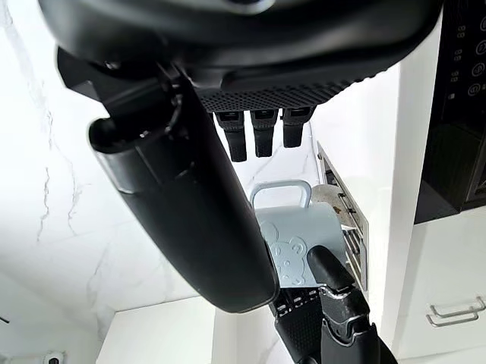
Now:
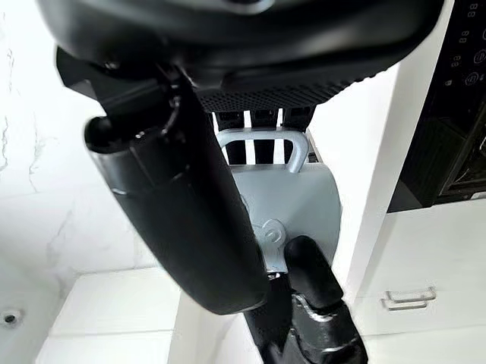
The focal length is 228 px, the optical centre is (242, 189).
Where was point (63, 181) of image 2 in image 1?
[98, 223]
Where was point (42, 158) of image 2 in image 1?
[79, 204]
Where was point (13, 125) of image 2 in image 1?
[53, 178]
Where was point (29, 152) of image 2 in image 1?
[67, 199]
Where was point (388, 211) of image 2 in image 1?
[415, 223]
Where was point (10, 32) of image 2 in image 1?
[47, 99]
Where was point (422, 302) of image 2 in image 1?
[472, 315]
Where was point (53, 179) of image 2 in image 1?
[89, 222]
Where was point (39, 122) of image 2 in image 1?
[75, 172]
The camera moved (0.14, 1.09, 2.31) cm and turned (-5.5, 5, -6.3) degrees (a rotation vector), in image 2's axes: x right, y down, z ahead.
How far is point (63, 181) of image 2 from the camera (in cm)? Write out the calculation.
Match in image 1: (98, 223)
Lens distortion: small
With the camera's turn undone = (98, 223) rotated by (5.5, -5, 6.3) degrees = (68, 184)
Disparity in x = 68 - 63 = 5 px, too small to triangulate
Depth by eye: about 88.6 cm
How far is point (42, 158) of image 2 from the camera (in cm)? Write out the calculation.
Match in image 1: (79, 204)
Lens distortion: small
With the camera's turn undone = (79, 204) rotated by (5.5, -5, 6.3) degrees = (47, 162)
Disparity in x = 47 - 42 = 5 px, too small to triangulate
Depth by eye: about 82.6 cm
